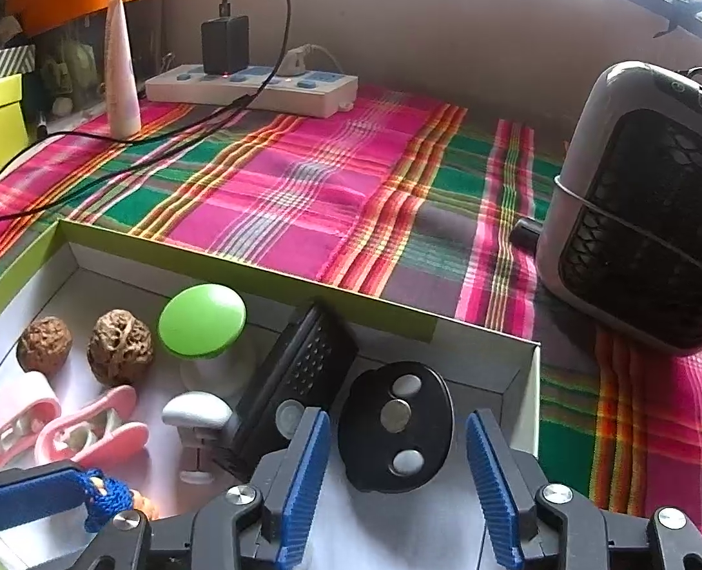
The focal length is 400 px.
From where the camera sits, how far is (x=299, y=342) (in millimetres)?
130

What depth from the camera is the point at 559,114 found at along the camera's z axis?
39.7 cm

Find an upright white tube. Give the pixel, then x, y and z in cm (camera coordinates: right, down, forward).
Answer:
(122, 74), at (-21.3, -19.4, 28.0)

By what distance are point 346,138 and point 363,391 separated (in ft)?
0.780

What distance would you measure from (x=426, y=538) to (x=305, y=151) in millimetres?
264

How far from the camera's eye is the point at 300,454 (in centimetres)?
9.2

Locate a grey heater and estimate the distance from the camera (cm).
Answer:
(675, 209), 12.1 cm

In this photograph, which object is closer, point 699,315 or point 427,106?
point 699,315

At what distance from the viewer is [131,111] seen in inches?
12.24

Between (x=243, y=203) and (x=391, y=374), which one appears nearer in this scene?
(x=391, y=374)

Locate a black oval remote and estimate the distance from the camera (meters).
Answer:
(396, 427), 0.115 meters

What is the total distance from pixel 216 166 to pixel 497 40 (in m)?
0.344

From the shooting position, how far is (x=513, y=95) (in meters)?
0.406

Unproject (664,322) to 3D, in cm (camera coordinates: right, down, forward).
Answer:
(15.0, 1.5, 14.6)

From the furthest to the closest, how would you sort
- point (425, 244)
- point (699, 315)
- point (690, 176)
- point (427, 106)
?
1. point (427, 106)
2. point (425, 244)
3. point (699, 315)
4. point (690, 176)

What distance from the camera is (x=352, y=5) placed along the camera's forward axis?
406 mm

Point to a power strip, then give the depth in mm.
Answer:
[253,87], 348 mm

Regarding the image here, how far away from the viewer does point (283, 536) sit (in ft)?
0.221

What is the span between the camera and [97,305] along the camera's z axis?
0.173 metres

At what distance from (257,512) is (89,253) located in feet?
0.574

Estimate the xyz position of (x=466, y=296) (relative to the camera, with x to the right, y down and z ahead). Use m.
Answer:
(0.057, 0.005, 0.189)
